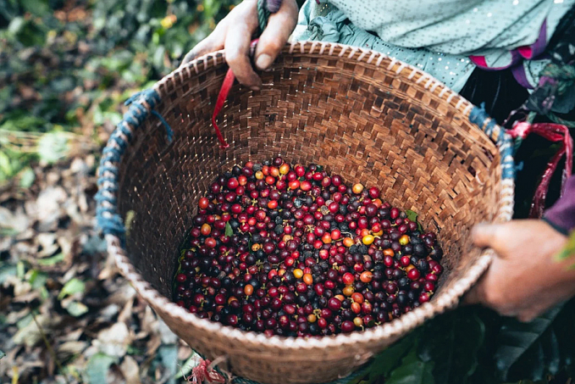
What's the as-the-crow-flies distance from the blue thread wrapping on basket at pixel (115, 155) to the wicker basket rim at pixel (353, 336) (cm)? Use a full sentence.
Measured in 3D, the distance from the blue thread wrapping on basket at pixel (115, 155) to the wicker basket rim at pixel (353, 336) is 24.3 cm.
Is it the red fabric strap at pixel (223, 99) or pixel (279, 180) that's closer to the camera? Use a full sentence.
Depth-wise, of the red fabric strap at pixel (223, 99) and pixel (279, 180), the nearer is the red fabric strap at pixel (223, 99).
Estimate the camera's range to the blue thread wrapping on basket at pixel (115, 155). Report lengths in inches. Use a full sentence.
The range from the camera to the blue thread wrapping on basket at pixel (115, 155) is 18.6 in.
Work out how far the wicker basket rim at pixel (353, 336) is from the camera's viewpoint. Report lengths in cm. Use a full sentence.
In camera coordinates, the wicker basket rim at pixel (353, 336) has a depth of 40.6 cm.
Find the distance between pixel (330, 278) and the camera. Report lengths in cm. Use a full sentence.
Looking through the camera, pixel (330, 278) is about 60.2 cm away.
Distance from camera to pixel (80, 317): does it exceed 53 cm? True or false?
true
